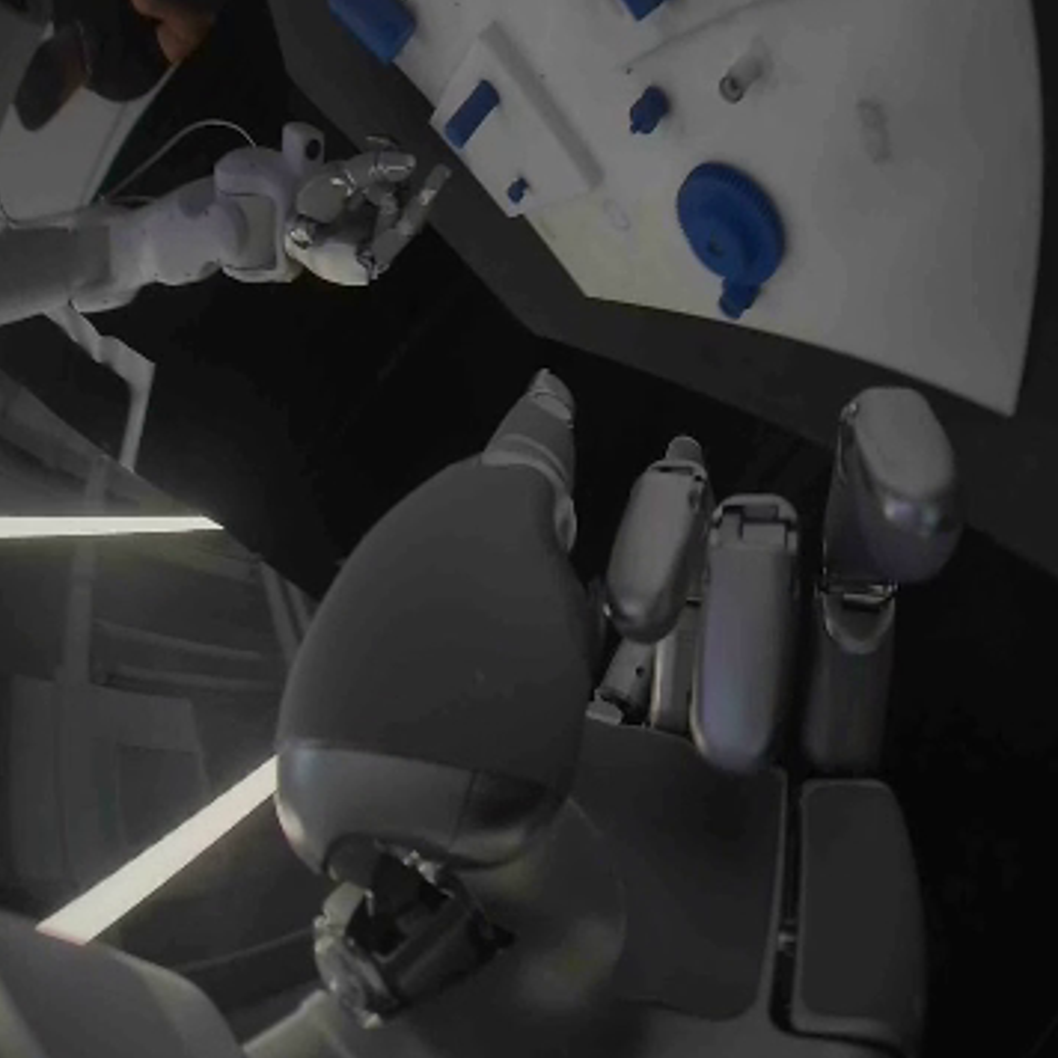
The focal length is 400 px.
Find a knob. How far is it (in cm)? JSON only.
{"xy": [726, 230], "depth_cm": 17.7}
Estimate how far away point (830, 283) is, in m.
0.17
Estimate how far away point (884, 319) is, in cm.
15.9
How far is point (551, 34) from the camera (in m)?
0.16
